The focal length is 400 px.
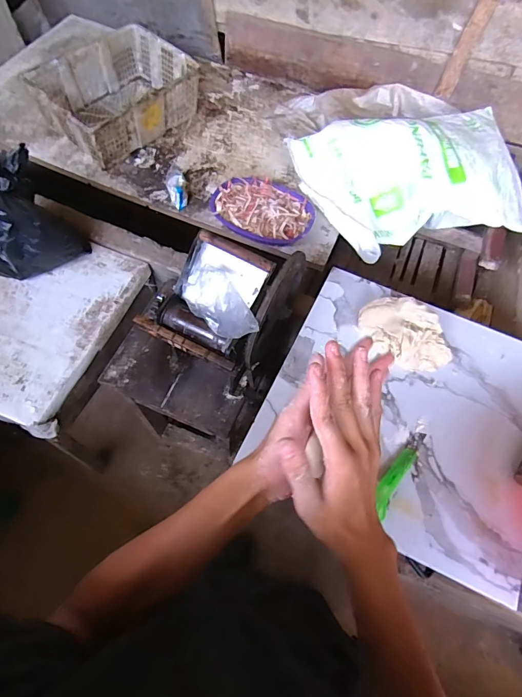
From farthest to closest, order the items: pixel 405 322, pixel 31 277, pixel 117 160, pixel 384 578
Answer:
pixel 117 160, pixel 31 277, pixel 405 322, pixel 384 578

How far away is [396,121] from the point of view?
46.12 inches

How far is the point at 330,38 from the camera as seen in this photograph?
144.0 cm

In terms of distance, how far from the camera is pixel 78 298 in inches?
42.95

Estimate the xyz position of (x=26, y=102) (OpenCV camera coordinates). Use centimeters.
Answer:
(-81.6, -85.7, 138.6)

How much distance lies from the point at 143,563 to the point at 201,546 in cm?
5.3

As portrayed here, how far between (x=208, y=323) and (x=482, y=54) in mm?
1374

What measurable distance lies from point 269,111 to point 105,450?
54.32 inches

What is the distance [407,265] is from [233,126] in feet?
2.636

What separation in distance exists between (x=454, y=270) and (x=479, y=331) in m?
0.660

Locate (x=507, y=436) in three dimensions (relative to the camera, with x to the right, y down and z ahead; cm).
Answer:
(46.1, 16.3, 74.2)

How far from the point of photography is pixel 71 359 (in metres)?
1.008

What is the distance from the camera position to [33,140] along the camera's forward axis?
1336 mm

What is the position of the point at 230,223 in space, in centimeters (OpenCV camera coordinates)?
(-8.9, -36.5, 115.8)

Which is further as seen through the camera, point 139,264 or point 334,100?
point 334,100

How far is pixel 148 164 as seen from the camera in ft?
4.310

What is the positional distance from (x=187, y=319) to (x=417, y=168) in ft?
2.696

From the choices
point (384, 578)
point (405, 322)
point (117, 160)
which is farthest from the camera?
point (117, 160)

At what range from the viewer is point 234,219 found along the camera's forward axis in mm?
1155

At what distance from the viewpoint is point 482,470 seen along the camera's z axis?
73.7 cm

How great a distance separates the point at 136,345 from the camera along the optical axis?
103.5 cm

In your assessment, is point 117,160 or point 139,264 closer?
point 139,264

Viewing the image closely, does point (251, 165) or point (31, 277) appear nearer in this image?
point (31, 277)
